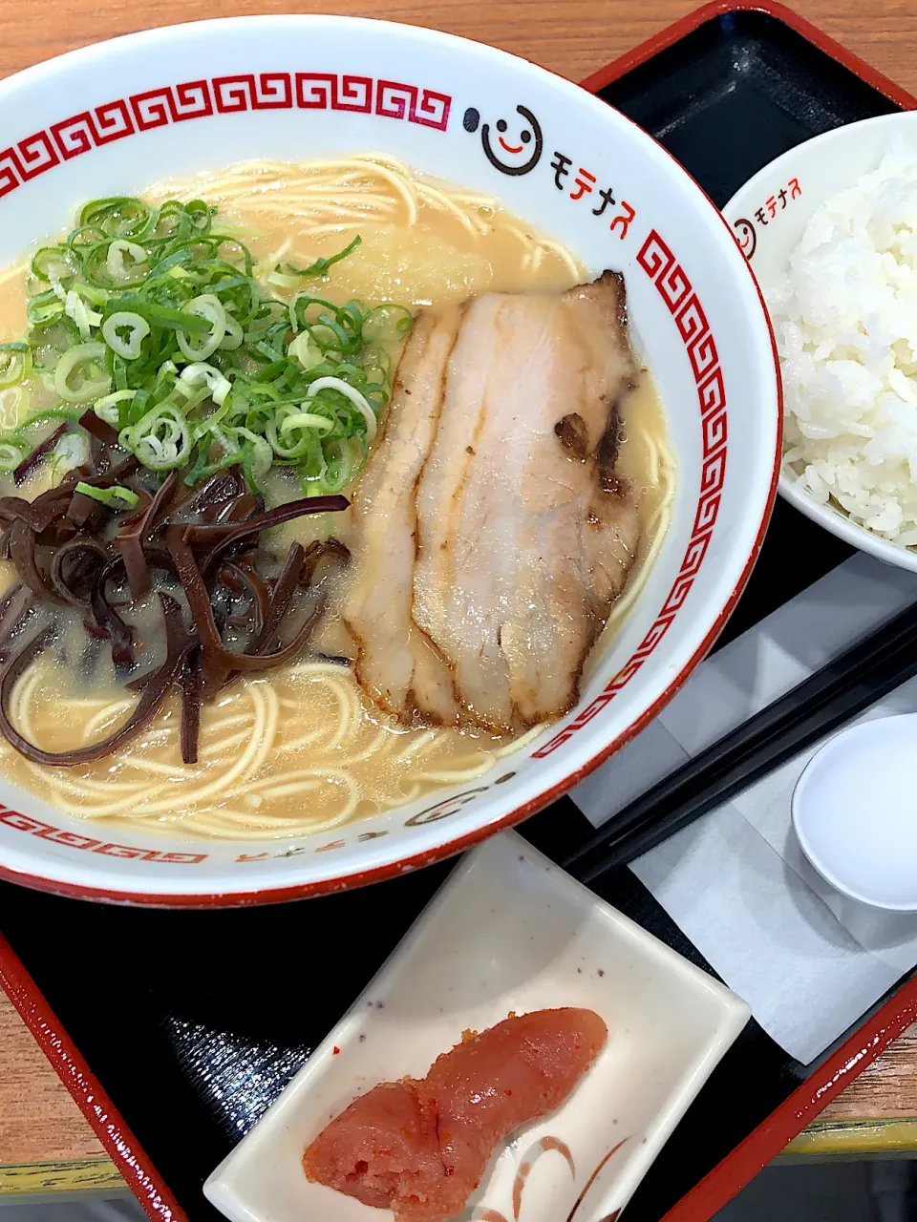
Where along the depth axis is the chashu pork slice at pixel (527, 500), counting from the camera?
~11.7 inches
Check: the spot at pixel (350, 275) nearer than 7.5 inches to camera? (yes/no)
no
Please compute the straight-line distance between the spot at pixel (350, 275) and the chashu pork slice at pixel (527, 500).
~3.4 inches
